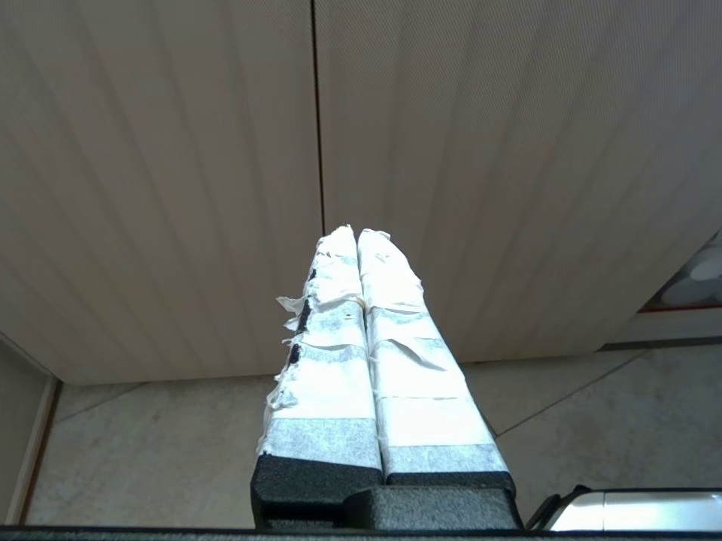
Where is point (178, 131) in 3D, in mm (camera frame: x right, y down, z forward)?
(-139, -106, 361)

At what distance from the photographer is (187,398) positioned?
2.604ft

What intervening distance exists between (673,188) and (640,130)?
0.103 m

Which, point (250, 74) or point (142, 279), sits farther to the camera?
point (142, 279)

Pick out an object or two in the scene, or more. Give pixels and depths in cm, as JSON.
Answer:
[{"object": "tiled floor", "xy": [171, 450], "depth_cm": 74.5}]

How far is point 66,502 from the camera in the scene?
694 millimetres

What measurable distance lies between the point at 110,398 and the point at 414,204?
63.6 cm

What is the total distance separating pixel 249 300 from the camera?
0.576 m

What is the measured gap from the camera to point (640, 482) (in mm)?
771

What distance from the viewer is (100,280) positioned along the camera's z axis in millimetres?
513

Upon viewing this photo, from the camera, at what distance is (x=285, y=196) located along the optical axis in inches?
17.08

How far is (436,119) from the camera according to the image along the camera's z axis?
0.384 metres

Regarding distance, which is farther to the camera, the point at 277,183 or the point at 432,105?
the point at 277,183

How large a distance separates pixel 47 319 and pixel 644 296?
76.4 centimetres

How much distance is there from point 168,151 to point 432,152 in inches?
8.42

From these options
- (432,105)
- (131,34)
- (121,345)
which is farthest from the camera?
(121,345)

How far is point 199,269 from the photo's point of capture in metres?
0.512

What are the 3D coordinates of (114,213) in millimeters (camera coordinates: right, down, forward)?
(-225, -53, 427)
